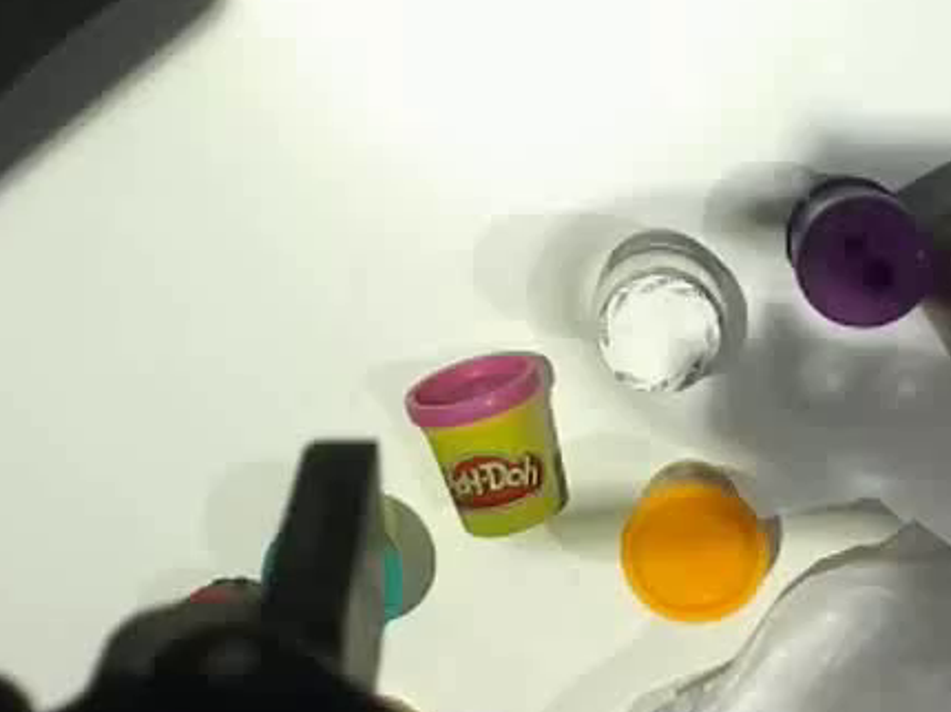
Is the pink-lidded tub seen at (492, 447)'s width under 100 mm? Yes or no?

yes

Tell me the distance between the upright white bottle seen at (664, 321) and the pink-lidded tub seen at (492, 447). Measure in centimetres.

7.6 cm

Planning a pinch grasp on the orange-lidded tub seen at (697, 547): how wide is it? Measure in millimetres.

52 mm

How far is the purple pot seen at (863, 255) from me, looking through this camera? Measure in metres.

0.538 m

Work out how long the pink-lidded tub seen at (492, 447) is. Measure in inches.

2.6 in

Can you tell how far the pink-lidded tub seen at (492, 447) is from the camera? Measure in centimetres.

57.8 cm

